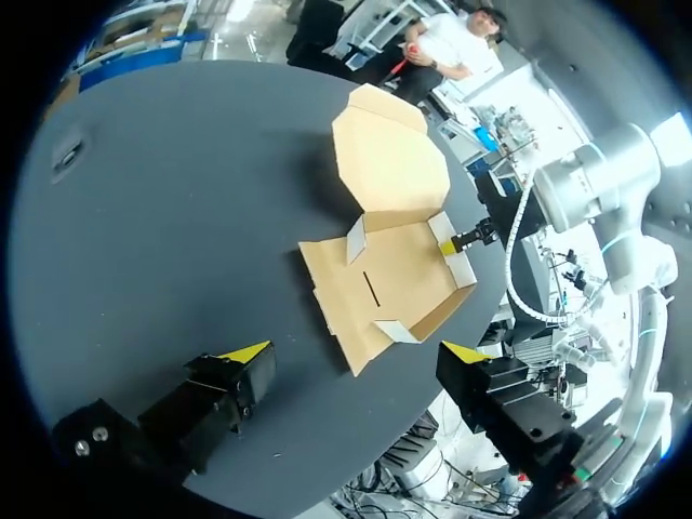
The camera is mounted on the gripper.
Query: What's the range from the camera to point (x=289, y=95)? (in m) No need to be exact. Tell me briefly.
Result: I'd estimate 0.31 m.
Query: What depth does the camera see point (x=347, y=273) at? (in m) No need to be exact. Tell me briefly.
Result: Roughly 0.26 m from the viewpoint.
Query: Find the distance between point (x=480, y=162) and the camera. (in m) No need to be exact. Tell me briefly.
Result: Estimated at 3.30 m.
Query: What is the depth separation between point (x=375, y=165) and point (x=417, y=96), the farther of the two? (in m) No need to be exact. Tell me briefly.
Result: 0.68 m farther.
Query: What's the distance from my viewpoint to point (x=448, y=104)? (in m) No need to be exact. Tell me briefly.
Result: Looks like 1.11 m.
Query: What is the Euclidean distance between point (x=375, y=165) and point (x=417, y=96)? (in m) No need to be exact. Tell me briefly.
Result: Approximately 1.09 m.
